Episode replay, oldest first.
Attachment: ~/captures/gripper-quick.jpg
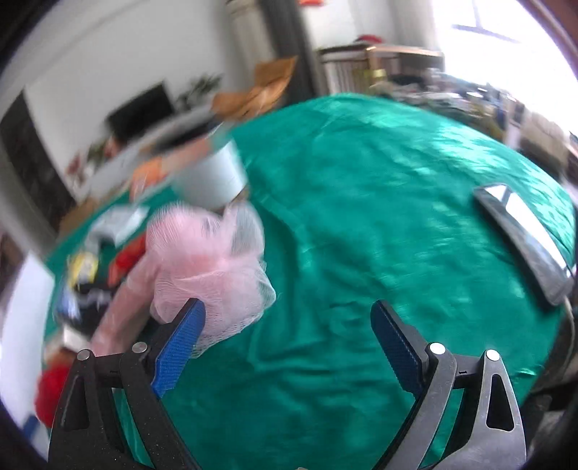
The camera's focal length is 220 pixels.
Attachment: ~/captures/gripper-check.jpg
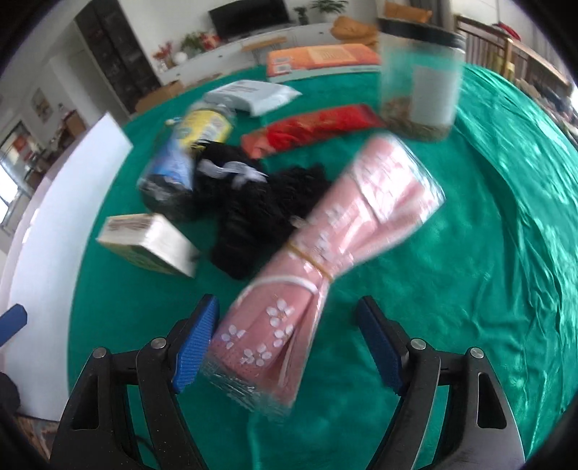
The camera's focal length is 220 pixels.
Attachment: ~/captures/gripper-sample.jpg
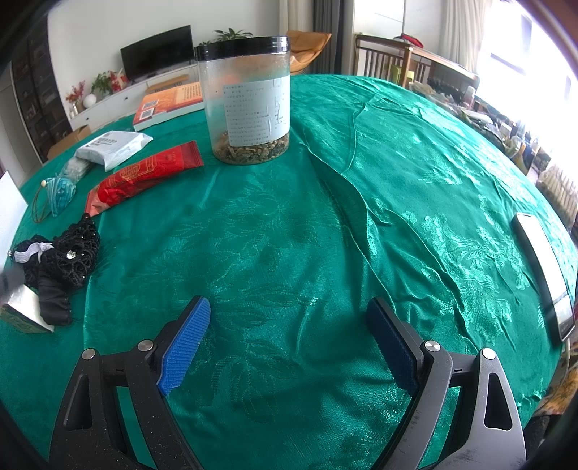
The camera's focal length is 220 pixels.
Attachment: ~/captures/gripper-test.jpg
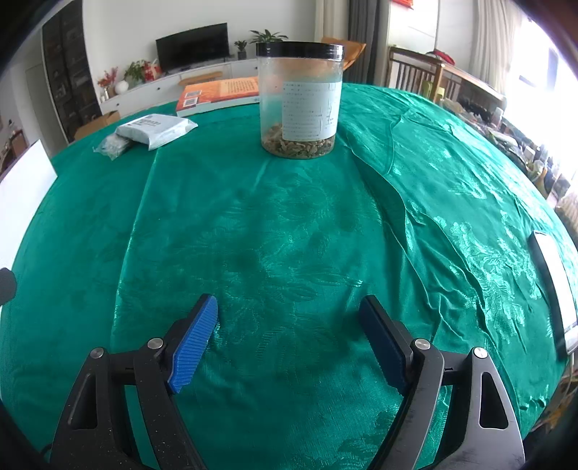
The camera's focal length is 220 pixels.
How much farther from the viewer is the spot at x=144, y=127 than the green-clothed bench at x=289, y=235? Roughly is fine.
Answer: Just about 4 inches.
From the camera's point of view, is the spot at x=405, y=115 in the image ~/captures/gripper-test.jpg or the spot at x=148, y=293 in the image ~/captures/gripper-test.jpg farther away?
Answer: It's the spot at x=405, y=115 in the image ~/captures/gripper-test.jpg.
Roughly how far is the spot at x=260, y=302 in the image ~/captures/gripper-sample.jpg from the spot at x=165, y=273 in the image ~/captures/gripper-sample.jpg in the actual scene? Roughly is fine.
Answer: Roughly 3 inches in a straight line.
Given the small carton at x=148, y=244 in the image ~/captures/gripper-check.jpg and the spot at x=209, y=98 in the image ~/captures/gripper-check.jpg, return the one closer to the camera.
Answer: It looks like the small carton at x=148, y=244 in the image ~/captures/gripper-check.jpg is nearer.
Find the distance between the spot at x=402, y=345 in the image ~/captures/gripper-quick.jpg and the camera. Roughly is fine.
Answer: The spot at x=402, y=345 in the image ~/captures/gripper-quick.jpg sits about 3 inches away.
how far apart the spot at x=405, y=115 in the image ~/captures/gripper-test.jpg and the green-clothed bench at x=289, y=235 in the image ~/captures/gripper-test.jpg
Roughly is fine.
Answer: About 15 inches apart.
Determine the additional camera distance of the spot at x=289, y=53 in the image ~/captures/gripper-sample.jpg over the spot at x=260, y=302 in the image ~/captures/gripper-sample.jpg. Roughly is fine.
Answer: By about 1 inch.
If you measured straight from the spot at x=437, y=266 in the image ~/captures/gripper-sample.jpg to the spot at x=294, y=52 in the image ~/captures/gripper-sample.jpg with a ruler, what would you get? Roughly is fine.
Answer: Approximately 91 inches.
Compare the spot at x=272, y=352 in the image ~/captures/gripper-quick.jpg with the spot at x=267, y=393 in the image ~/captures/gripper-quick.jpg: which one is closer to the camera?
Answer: The spot at x=267, y=393 in the image ~/captures/gripper-quick.jpg, it seems.
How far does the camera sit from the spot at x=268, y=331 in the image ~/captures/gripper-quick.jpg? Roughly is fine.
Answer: Estimated at 6 inches.
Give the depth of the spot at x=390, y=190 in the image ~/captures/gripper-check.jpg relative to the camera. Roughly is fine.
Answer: The depth is 4 inches.
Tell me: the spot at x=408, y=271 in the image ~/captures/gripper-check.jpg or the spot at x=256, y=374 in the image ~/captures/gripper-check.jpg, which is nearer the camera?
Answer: The closer one is the spot at x=256, y=374 in the image ~/captures/gripper-check.jpg.
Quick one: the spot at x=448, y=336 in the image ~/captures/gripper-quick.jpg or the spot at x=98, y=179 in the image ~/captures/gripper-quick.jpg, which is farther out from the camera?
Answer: The spot at x=98, y=179 in the image ~/captures/gripper-quick.jpg lies farther out.
